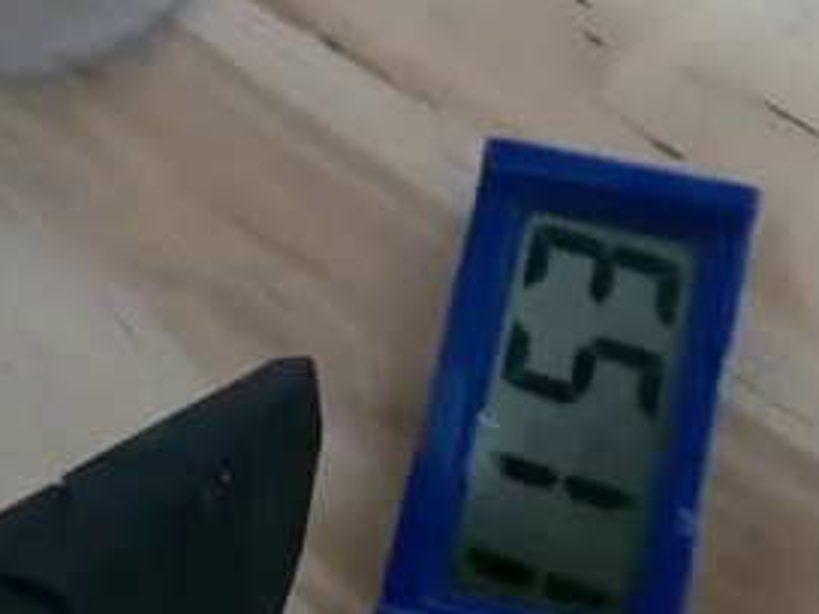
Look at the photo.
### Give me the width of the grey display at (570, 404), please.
0.9 inches

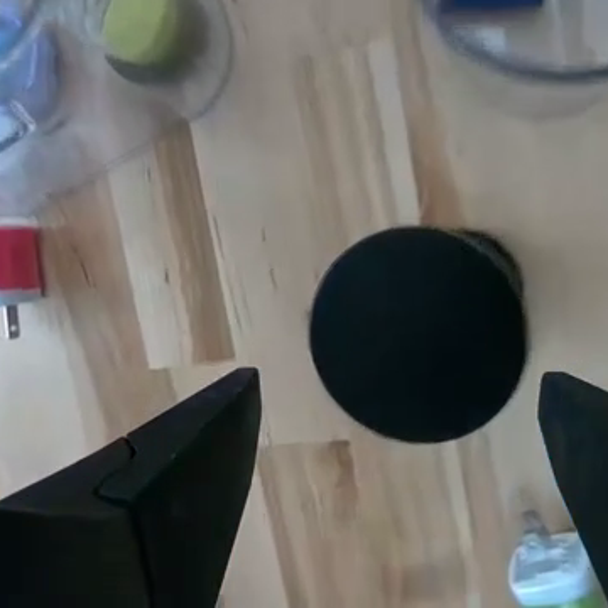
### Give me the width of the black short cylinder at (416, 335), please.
1.8 inches

